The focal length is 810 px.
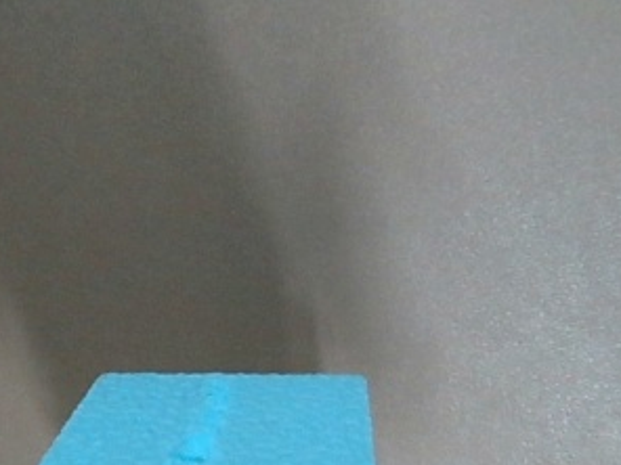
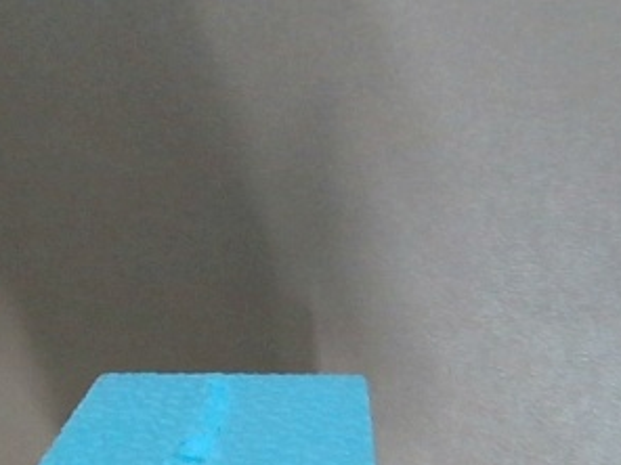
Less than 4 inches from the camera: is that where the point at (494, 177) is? No
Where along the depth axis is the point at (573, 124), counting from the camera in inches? I'd estimate 8.0 inches.
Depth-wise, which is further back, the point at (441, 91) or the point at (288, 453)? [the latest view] The point at (441, 91), I'd say.
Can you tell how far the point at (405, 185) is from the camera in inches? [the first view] 8.0 inches from the camera.
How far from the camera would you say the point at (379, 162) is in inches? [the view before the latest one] About 8.0 inches.
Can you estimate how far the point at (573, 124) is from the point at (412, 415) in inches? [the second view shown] About 3.3 inches, straight-line.
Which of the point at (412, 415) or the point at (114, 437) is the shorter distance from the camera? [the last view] Closer: the point at (114, 437)
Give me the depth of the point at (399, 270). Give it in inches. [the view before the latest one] Looks like 8.1 inches.
